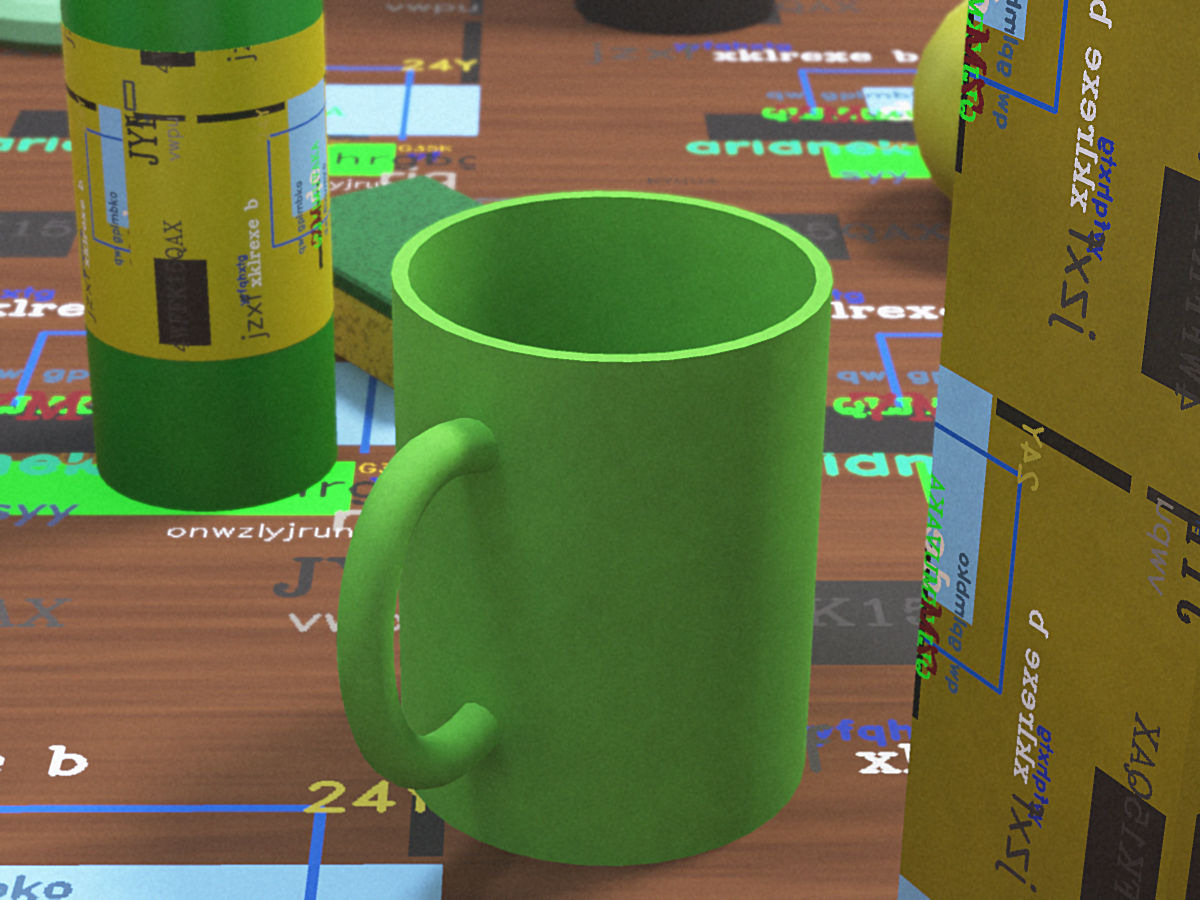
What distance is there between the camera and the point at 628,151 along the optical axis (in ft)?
2.836

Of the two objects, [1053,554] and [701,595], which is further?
[701,595]

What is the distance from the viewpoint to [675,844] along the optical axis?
0.508 m

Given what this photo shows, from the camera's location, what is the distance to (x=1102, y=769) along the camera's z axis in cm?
42.4

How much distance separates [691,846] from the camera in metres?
0.510

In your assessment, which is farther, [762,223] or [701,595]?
[762,223]

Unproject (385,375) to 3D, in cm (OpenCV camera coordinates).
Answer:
(-5.7, -2.0, 69.6)

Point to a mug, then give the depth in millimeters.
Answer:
(595,526), 475 millimeters

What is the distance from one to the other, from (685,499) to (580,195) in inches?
3.35

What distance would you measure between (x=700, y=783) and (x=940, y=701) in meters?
0.064

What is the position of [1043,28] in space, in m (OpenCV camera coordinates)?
(0.066, -0.063, 0.395)

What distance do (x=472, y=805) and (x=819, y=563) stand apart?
0.446ft

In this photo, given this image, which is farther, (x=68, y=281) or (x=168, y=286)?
(x=68, y=281)

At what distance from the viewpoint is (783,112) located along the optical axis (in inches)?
35.48

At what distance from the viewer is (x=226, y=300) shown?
0.612 m

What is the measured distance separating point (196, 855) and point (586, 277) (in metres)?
0.139

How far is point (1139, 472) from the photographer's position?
0.399 meters

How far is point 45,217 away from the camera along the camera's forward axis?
805mm
